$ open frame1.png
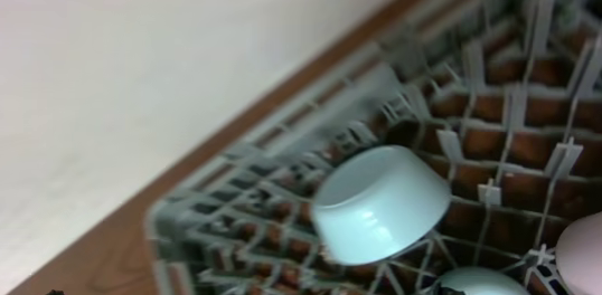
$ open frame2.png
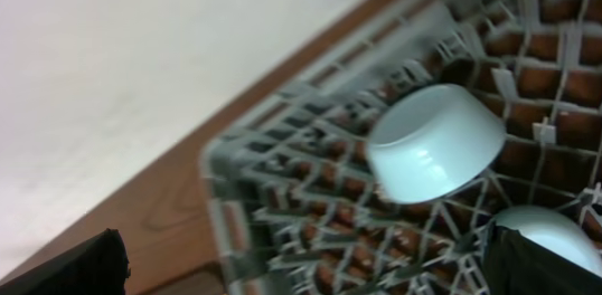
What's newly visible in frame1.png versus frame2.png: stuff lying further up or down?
up

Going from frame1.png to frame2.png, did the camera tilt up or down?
down

